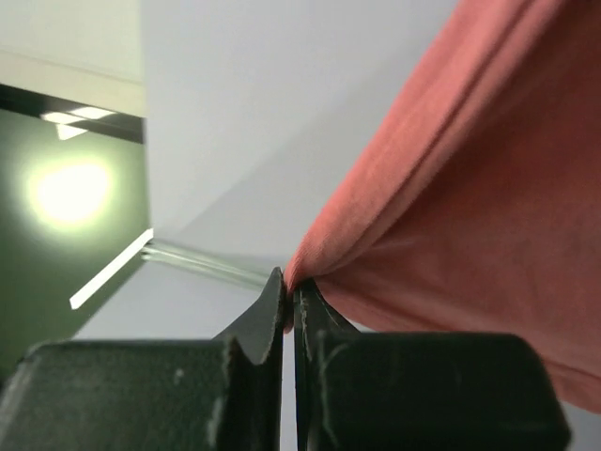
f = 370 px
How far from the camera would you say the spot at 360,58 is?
The camera is 18.4 in from the spot at 360,58.
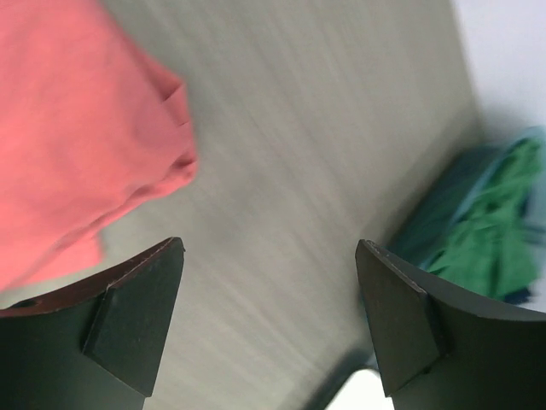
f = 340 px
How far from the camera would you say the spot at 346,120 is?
The camera is 13.1 in from the spot at 346,120.
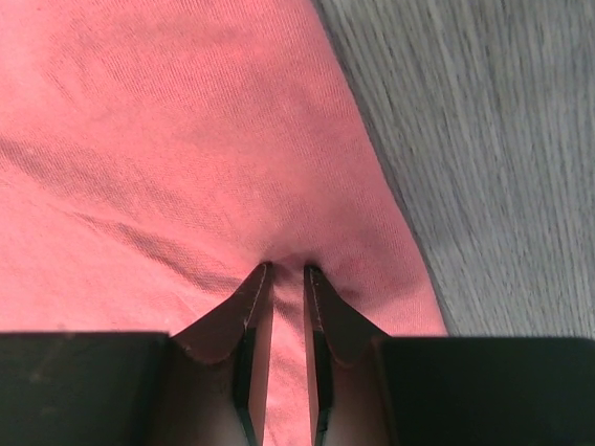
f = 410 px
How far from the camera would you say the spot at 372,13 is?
The camera is 3.9 in from the spot at 372,13.
